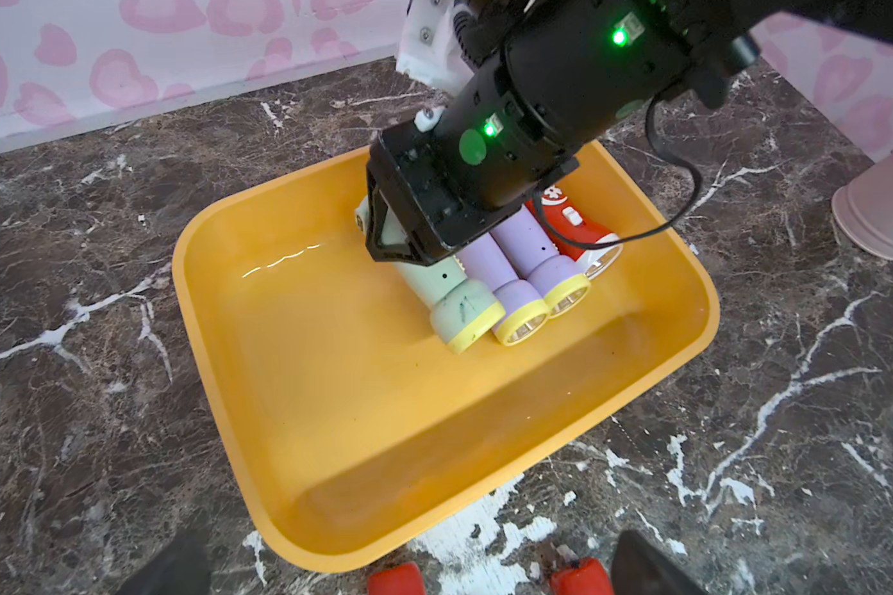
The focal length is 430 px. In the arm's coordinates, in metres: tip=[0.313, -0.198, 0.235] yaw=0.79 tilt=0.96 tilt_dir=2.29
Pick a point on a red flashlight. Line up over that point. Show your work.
Red flashlight: pixel (582, 230)
Where the gripper would land: (382, 548)
Error right in the image ≈ 0.165 m
Error up in the image ≈ 0.224 m
Image right, in the arm's axes = (cos(yaw), sin(yaw)) = (cos(0.79), sin(0.79)) = (0.704, 0.710)
Image up, in the arm's axes = (-sin(yaw), cos(yaw)) = (-0.710, 0.704)
Move = error right × image right + error up × image up = 0.165 × (0.704, 0.710) + 0.224 × (-0.710, 0.704) = (-0.043, 0.275) m
Target = tip + move = (0.313, -0.198) + (-0.043, 0.275) = (0.270, 0.077) m
Length of the move = √((-0.043)² + 0.275²) = 0.278 m
Lined up before moving (within 0.02 m)? 0.278 ≥ 0.02, so no
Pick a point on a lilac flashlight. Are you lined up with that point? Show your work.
Lilac flashlight: pixel (552, 272)
Where the gripper would land: (382, 548)
Error right in the image ≈ 0.130 m
Error up in the image ≈ 0.180 m
Image right, in the arm's axes = (cos(yaw), sin(yaw)) = (cos(0.79), sin(0.79)) = (0.704, 0.710)
Image up, in the arm's axes = (-sin(yaw), cos(yaw)) = (-0.710, 0.704)
Move = error right × image right + error up × image up = 0.130 × (0.704, 0.710) + 0.180 × (-0.710, 0.704) = (-0.036, 0.219) m
Target = tip + move = (0.313, -0.198) + (-0.036, 0.219) = (0.277, 0.021) m
Length of the move = √((-0.036)² + 0.219²) = 0.222 m
Lined up (within 0.02 m)? 0.222 ≥ 0.02, so no
